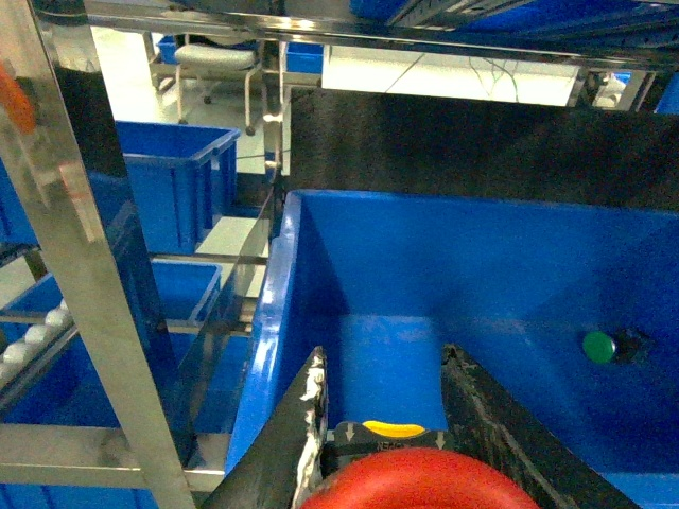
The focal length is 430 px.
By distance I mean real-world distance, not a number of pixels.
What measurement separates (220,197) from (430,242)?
505 mm

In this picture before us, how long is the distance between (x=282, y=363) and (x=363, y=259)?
0.853 ft

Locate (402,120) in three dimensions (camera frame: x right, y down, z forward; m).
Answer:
(0.057, -0.150, 0.452)

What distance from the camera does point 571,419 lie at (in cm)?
44.0

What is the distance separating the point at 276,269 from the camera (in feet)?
1.103

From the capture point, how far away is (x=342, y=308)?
0.543 metres

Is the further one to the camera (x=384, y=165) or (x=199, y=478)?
(x=384, y=165)

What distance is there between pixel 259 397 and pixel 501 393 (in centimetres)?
17.0

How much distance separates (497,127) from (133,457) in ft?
1.536

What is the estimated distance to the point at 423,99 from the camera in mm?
442

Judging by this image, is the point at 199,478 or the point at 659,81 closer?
the point at 199,478

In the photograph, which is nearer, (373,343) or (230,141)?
(373,343)

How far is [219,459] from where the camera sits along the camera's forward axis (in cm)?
36.4

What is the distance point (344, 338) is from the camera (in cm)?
51.4

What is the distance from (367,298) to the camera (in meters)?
0.538

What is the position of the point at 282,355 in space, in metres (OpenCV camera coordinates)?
(-0.040, 0.057, 0.263)

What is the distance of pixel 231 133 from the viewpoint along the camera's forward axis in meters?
0.872
